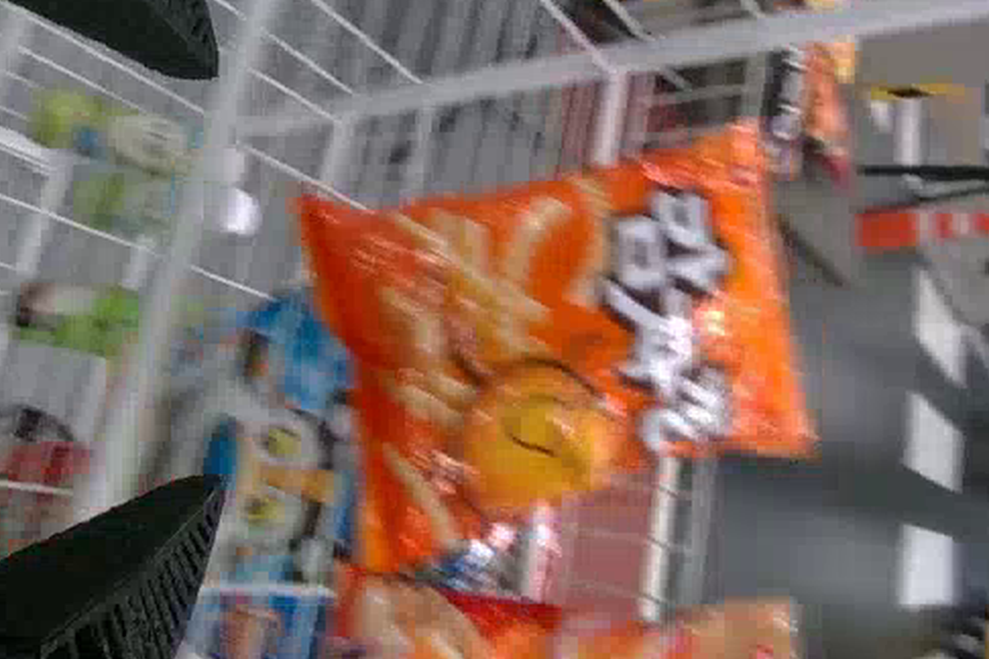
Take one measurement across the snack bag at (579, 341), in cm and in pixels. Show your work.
Physical size ≈ 20.1 cm
Endpoints: (357, 382), (784, 305)
Apparent size = √((784 − 357)² + (382 − 305)²) = 434 px
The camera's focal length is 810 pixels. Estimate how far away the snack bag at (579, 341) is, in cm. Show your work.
Distance = focal length × physical size / apparent size = 810 × 20.1 / 434 = 37.5 cm
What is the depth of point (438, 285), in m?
0.348
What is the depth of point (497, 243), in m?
0.355
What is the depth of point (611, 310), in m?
0.353
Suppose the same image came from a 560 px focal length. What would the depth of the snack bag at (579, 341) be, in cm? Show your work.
Distance = focal length × physical size / apparent size = 560 × 20.1 / 434 = 25.9 cm
